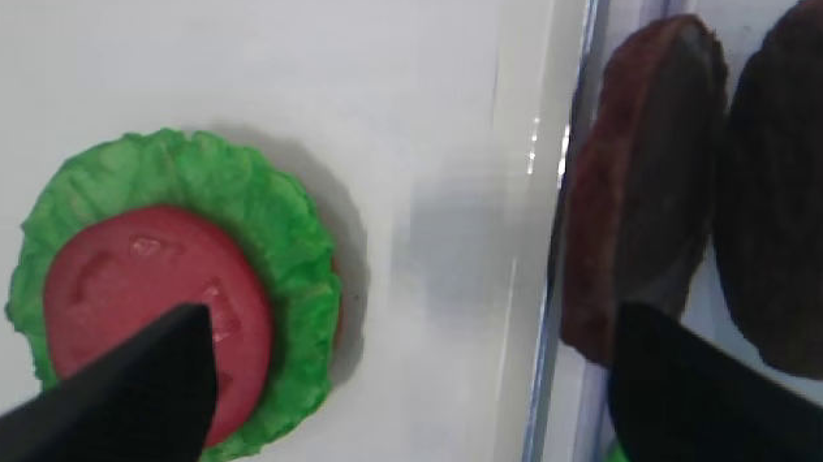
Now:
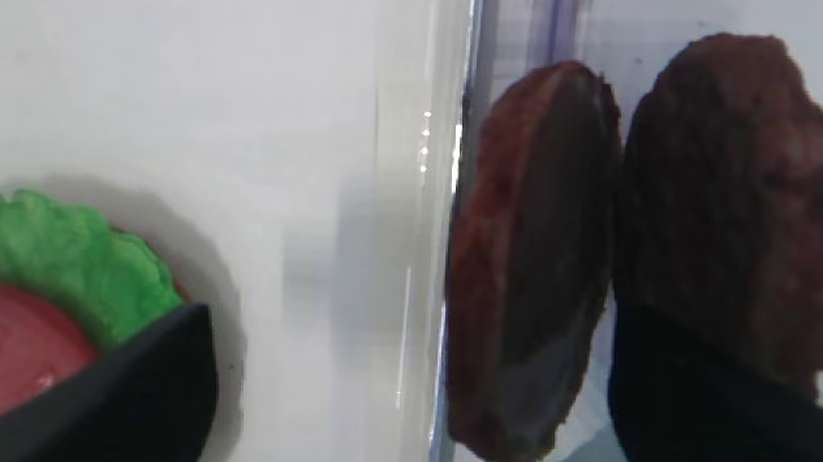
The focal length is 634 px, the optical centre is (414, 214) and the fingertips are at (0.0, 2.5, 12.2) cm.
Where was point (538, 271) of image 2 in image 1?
[649, 198]
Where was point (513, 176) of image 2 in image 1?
[634, 105]
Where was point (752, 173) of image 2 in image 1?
out of view
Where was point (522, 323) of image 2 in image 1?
[633, 240]
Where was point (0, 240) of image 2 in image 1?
[179, 173]
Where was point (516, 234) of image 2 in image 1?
[634, 156]
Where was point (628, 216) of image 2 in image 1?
[731, 170]
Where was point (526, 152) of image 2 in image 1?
[646, 87]
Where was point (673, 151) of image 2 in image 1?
[778, 101]
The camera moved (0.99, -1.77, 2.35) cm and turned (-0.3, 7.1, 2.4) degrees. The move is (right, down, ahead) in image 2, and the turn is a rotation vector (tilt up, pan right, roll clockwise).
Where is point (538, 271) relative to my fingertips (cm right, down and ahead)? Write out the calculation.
In image 1: (649, 198)
Lens distortion: small
Without the rotation = (649, 198) rotated by (0.3, -7.1, -2.4) degrees = (562, 187)
Disparity in y = 187 - 271 = -84 px
Pixels from centre = 187 - 214 = -27 px
Depth = (focal length × move down - pixels from centre × move ahead) / disparity = (634 × (-1.77) - (-27) × 2.35) / (-84) = (-1122.18 - (-63.45)) / (-84) = -1058.73 / (-84) = 12.6 cm
Right of the camera = (x - centre x) × depth / focal length = (538 - 414) × 12.6 / 634 = 2.5 cm
Down from the camera = (y - centre y) × depth / focal length = (271 - 214) × 12.6 / 634 = 1.1 cm
Offset = (right, down, depth) - fingertips = (2.5, 1.1, 12.6) - (0.0, 2.5, 12.2) = (2.5, -1.4, 0.4) cm
Between the fingers? maybe
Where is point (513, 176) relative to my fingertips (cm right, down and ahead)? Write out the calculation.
In image 1: (634, 105)
Lens distortion: small
Without the rotation = (634, 105) rotated by (0.3, -7.1, -2.4) degrees = (545, 98)
Disparity in y = 98 - 176 = -78 px
Pixels from centre = 98 - 214 = -116 px
Depth = (focal length × move down - pixels from centre × move ahead) / disparity = (634 × (-1.77) - (-116) × 2.35) / (-78) = (-1122.18 - (-272.6)) / (-78) = -849.58 / (-78) = 10.9 cm
Right of the camera = (x - centre x) × depth / focal length = (513 - 414) × 10.9 / 634 = 1.7 cm
Down from the camera = (y - centre y) × depth / focal length = (176 - 214) × 10.9 / 634 = -0.7 cm
Offset = (right, down, depth) - fingertips = (1.7, -0.7, 10.9) - (0.0, 2.5, 12.2) = (1.7, -3.2, -1.3) cm
Between the fingers? no
